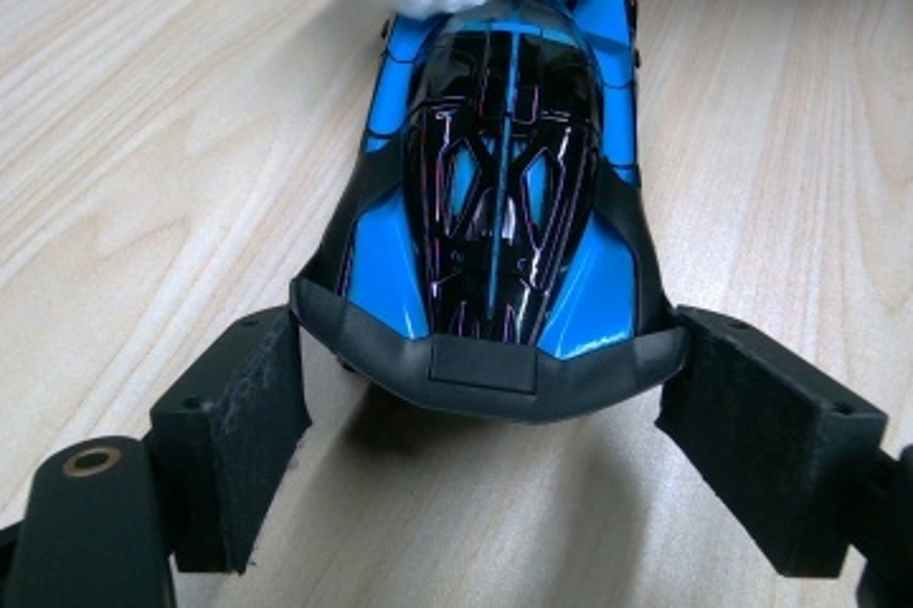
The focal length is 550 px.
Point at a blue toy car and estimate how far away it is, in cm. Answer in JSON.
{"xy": [475, 290], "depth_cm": 8.2}
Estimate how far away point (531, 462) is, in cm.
11.5
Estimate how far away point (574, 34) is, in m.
0.102
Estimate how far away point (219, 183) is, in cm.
14.7
